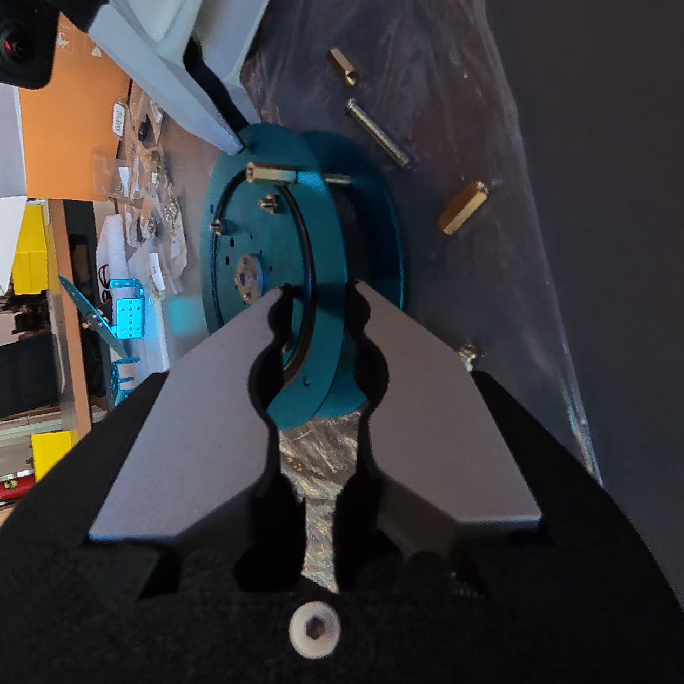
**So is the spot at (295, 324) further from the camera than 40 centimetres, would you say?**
no

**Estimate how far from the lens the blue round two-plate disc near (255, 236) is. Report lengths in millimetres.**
173 millimetres

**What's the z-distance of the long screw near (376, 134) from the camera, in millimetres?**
144 millimetres

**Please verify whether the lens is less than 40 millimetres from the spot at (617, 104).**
no

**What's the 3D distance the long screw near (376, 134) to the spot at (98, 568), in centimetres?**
13.9 centimetres

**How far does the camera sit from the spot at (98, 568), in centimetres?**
5.9 centimetres

